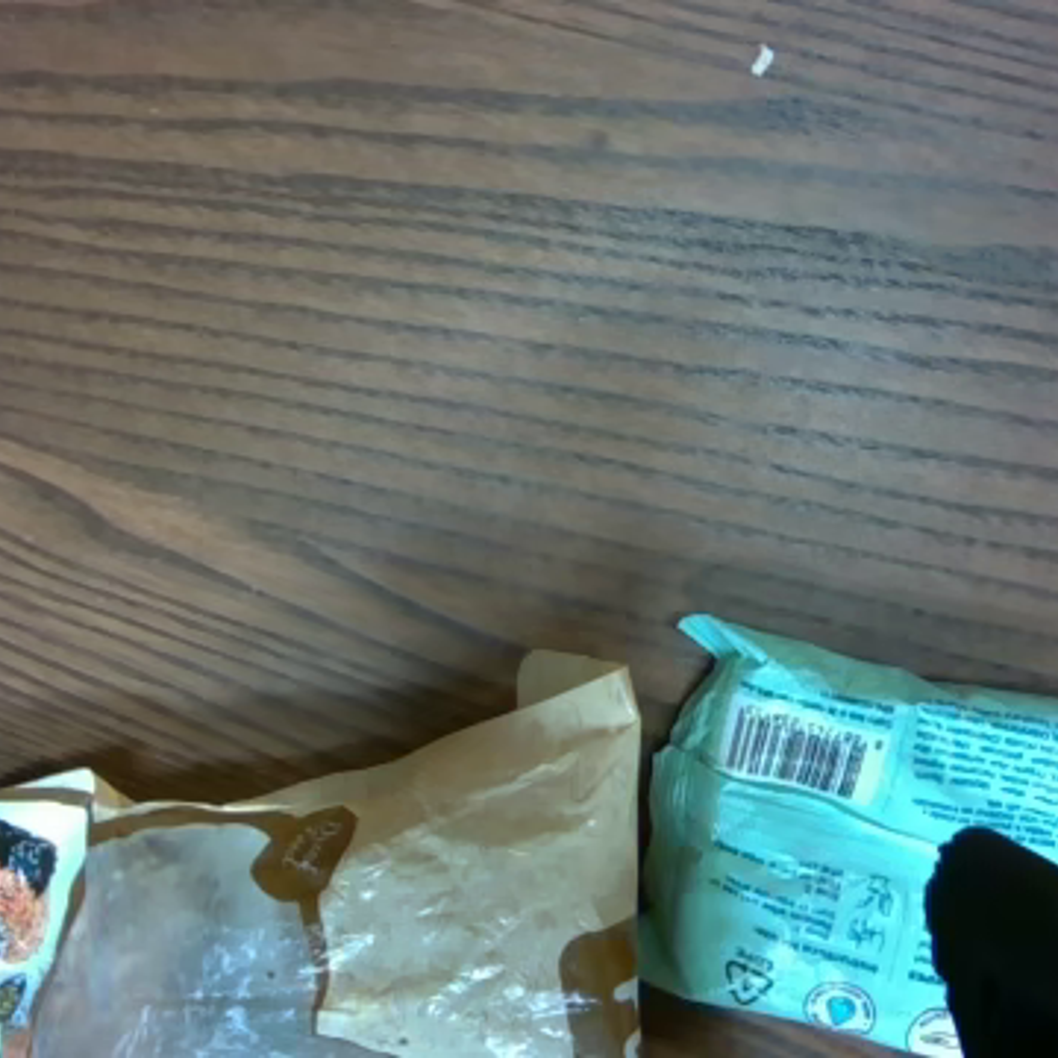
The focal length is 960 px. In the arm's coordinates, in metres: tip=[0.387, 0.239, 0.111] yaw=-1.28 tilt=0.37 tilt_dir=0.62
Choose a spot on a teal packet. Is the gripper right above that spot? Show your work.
Teal packet: pixel (833, 759)
Spot straight below the gripper: (545, 639)
Offset right in the picture: about 0.057 m
Offset up in the picture: about -0.016 m
Picture right, in the arm's axes = (cos(yaw), sin(yaw)) = (cos(-1.28), sin(-1.28)) = (0.287, -0.958)
Picture up, in the arm's axes = (-sin(yaw), cos(yaw)) = (0.958, 0.287)
Move = offset right * picture right + offset up * picture up = 0.057 * (0.287, -0.958) + (-0.016) * (0.958, 0.287) = (0.001, -0.059) m
Goal = tip + move = (0.387, 0.239) + (0.001, -0.059) = (0.388, 0.180) m
Distance to move = sqrt(0.001^2 + (-0.059)^2) = 0.059 m
Lined up (within 0.02 m)? 0.059 >= 0.02, so no
